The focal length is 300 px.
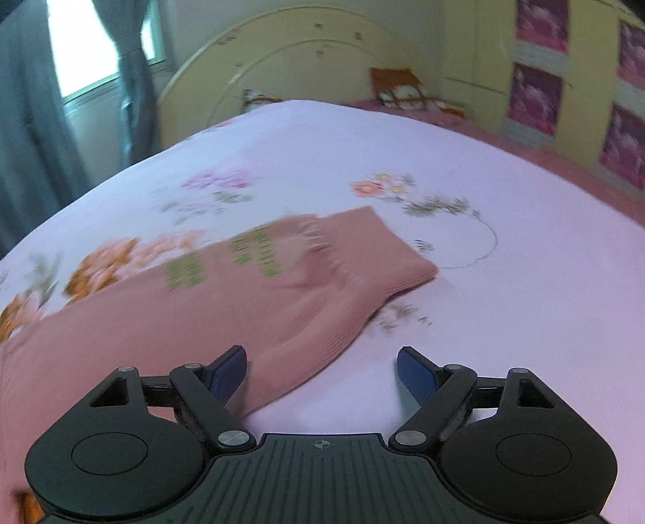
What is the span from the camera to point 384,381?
15.4 centimetres

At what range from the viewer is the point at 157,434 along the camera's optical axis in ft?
0.170

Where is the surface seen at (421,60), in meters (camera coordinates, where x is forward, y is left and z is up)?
(1.585, -0.675, 1.494)

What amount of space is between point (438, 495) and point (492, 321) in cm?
15.8

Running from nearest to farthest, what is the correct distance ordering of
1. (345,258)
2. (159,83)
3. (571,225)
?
(345,258)
(571,225)
(159,83)

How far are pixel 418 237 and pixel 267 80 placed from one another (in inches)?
51.96

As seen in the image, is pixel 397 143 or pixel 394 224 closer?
pixel 394 224

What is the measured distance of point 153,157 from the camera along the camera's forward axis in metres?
0.438

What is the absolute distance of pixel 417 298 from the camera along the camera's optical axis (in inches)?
7.50

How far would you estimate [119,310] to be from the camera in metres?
0.206

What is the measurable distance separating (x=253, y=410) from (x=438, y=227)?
0.650 ft

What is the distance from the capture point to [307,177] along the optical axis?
12.47 inches

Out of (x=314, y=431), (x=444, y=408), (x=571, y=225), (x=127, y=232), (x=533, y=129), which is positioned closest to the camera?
(x=444, y=408)

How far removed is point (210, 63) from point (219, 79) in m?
0.092

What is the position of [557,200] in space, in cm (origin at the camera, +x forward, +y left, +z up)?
(26.5, -27.5, 9.1)

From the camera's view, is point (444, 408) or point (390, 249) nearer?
point (444, 408)

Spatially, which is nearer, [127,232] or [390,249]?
[390,249]

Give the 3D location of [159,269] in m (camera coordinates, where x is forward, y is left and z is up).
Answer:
(0.235, 0.142, 0.007)

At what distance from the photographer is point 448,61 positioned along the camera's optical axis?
166.7 centimetres

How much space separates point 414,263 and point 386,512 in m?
0.181

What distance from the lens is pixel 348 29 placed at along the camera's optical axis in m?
1.203

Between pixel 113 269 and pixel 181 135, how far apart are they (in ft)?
3.624

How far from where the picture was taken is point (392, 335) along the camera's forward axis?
0.568ft
